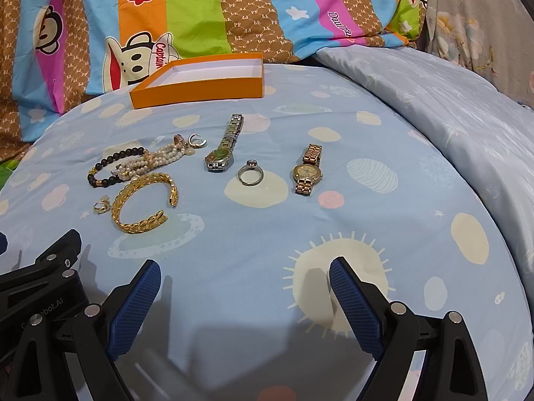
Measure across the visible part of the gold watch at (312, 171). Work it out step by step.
Physical size ≈ 2.0 cm
Edges: (300, 164), (321, 177)
Apparent size = √((321 - 300)² + (177 - 164)²) = 25 px
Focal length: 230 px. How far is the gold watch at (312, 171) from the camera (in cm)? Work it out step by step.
Distance from the camera = focal length × physical size / apparent size = 230 × 2.0 / 25 = 18.4 cm
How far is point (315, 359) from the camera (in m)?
0.093
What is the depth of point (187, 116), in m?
0.274
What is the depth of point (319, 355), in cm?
9.4
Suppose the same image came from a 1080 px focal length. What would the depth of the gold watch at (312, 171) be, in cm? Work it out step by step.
Distance from the camera = focal length × physical size / apparent size = 1080 × 2.0 / 25 = 86.4 cm
